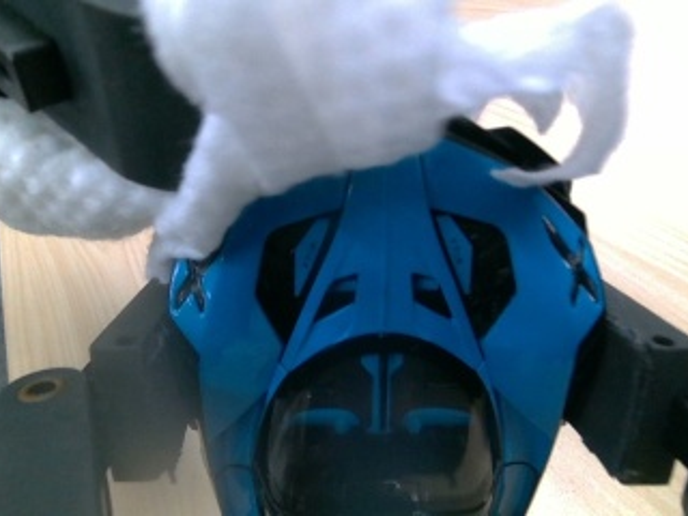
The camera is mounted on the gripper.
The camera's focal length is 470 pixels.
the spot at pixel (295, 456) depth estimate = 70 millimeters.
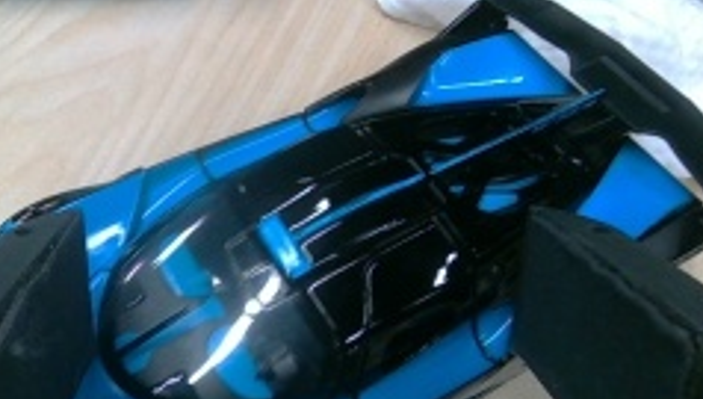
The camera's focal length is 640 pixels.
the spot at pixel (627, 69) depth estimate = 139 millimeters.
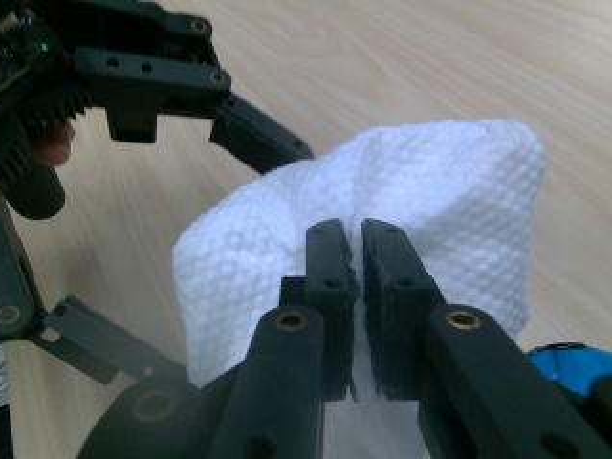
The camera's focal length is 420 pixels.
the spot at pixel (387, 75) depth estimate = 253 millimeters.
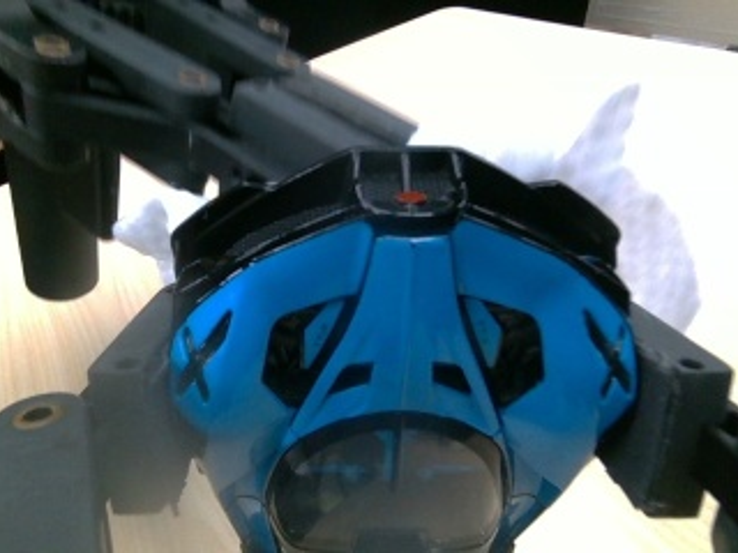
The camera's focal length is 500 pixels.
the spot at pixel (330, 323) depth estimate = 62 millimeters.
